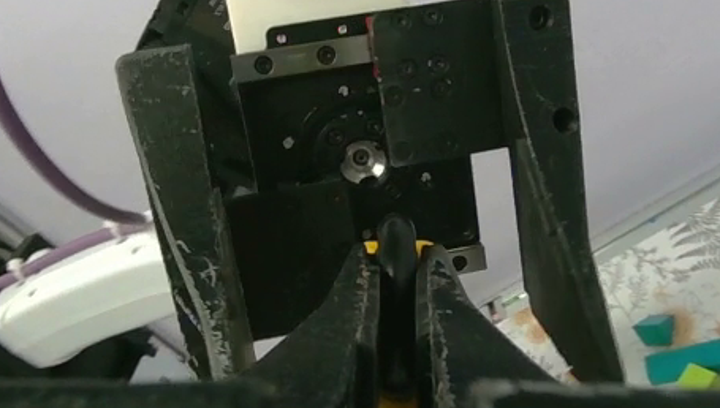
1. Tell me how far it is between the point at (27, 225) and the point at (125, 287). (in inches)
about 18.4 inches
2. Any idea how far the point at (298, 185) is from the point at (53, 27)? (in inches)
about 21.3 inches
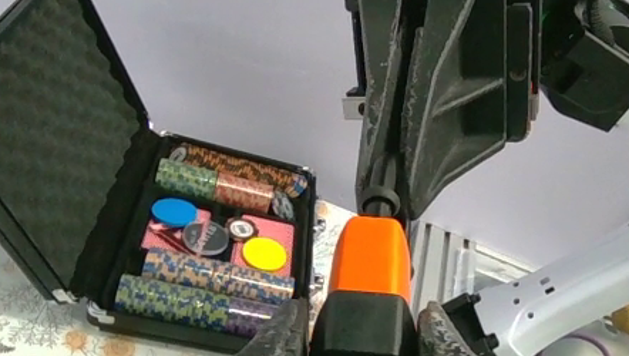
3. Tell me how far it is between the point at (393, 19) and the point at (594, 247). (in inches)
about 15.3 inches
4. Any idea how far the point at (106, 108) is from the point at (488, 123)? (in inches)
about 22.5 inches
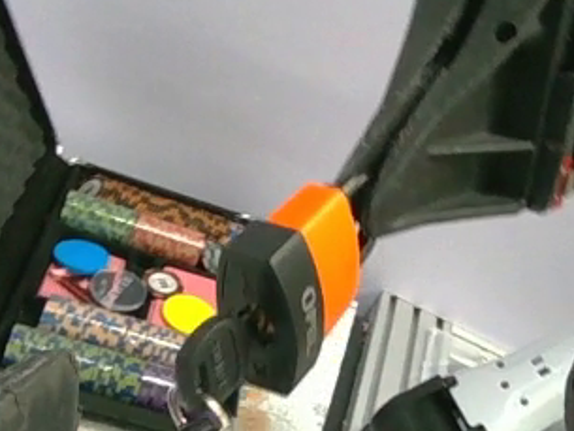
5. Tell me how far it is between the point at (352, 287) and the point at (140, 221). (in inches)
about 22.7 inches
6. Any idea how far the point at (249, 219) is from the point at (59, 330)? (in inches)
about 11.5 inches
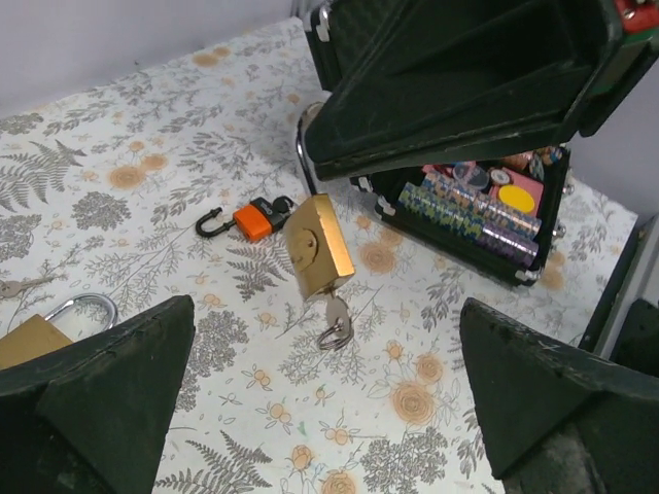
7. Tell me how far it is between the point at (359, 99) and the point at (158, 80). (in inches)
about 24.4 inches
8. Any idea how far the point at (375, 247) is from the point at (487, 90)? (in inches)
about 15.8 inches
